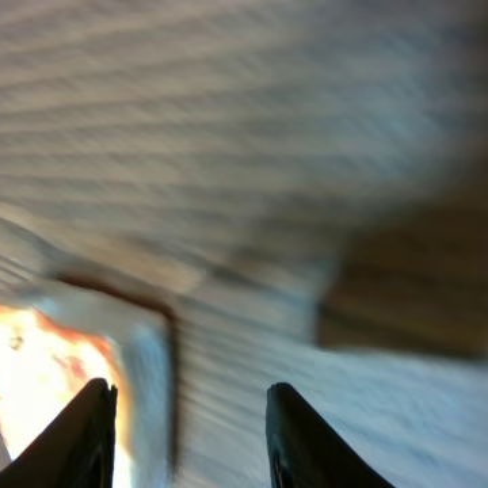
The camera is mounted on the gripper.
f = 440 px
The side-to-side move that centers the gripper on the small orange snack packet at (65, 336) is 34 mm left.
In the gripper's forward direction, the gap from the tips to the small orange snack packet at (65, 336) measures 19 mm.
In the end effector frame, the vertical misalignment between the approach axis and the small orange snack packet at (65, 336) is 3 mm up.
